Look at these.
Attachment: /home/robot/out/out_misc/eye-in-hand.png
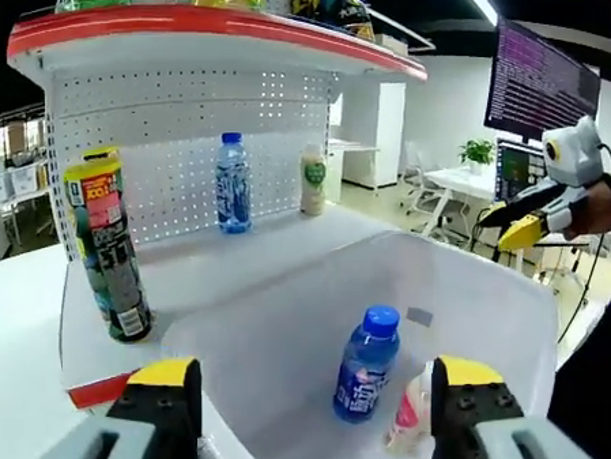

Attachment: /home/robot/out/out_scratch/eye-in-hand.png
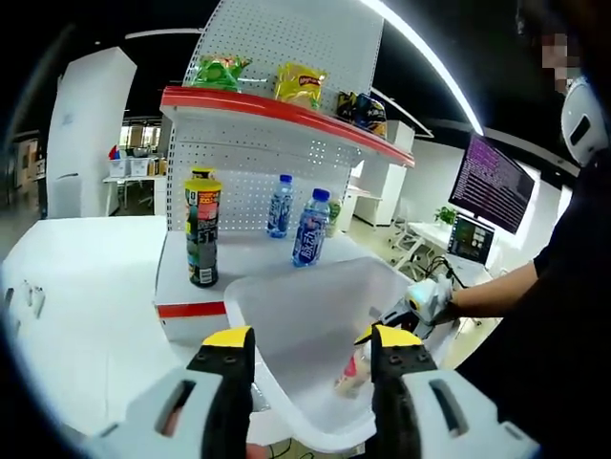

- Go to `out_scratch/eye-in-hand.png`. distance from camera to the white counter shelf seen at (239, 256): 51 cm
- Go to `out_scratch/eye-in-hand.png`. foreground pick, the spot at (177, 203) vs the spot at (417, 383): The spot at (417, 383)
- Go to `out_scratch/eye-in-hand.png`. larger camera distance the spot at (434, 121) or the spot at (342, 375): The spot at (434, 121)
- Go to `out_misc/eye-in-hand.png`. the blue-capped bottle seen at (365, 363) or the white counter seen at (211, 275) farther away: The white counter
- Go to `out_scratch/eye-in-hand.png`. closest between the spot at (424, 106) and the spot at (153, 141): The spot at (424, 106)
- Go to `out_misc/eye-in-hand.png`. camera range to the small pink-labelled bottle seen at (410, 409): 26 cm
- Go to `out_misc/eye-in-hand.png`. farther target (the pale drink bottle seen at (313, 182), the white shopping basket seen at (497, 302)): The pale drink bottle
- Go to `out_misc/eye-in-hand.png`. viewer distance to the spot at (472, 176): 230 cm
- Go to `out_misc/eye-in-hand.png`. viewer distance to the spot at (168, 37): 27 cm
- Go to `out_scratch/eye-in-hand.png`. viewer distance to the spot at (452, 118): 288 cm
